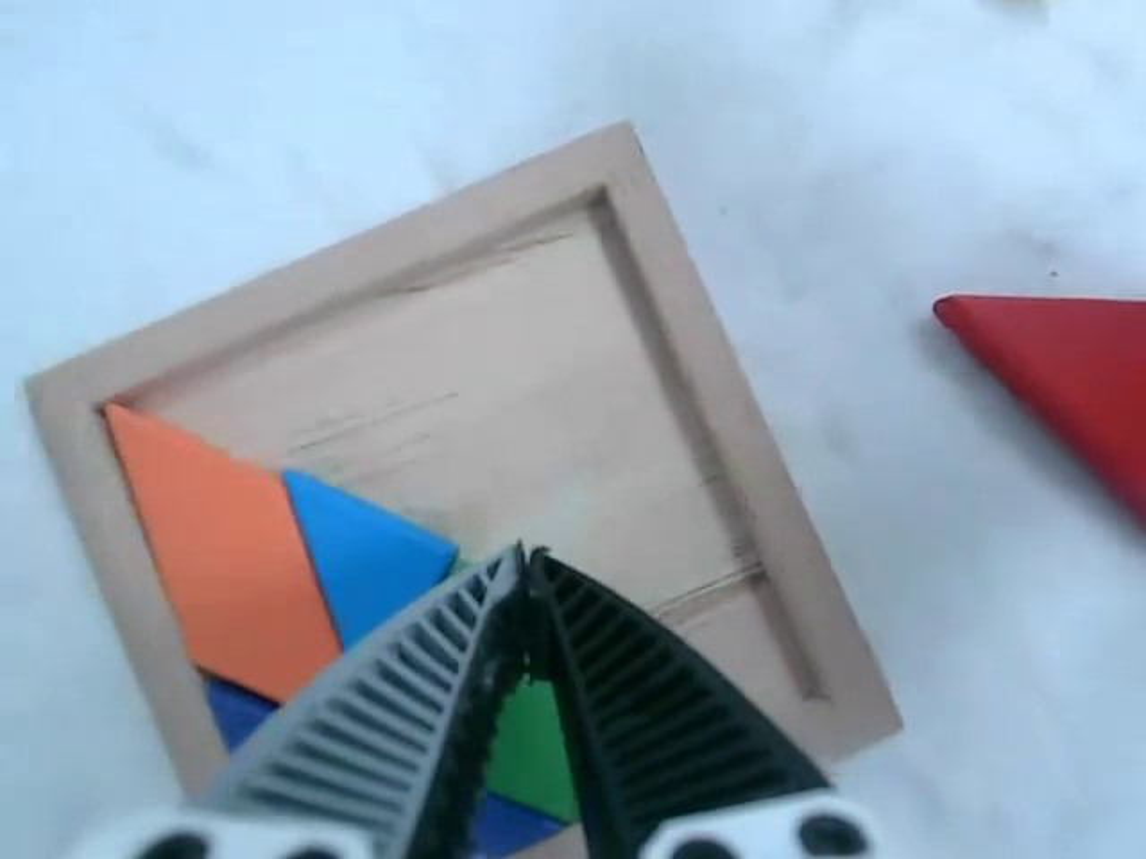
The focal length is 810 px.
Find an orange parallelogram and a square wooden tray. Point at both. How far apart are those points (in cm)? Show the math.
Orange parallelogram: pixel (224, 548), depth ≈ 14.3 cm
Square wooden tray: pixel (690, 385), depth ≈ 15.1 cm
Gap in the image plane ≈ 8.8 cm
Depth gap = 15.1 - 14.3 = 0.8 cm
Total distance = √(gap in the image plane² + depth gap²) = √(8.8² + 0.8²) = 8.8 cm
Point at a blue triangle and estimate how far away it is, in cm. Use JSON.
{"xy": [366, 555], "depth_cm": 14.3}
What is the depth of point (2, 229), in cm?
15.2
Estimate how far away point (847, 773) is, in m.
0.15
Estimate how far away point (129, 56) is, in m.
0.15
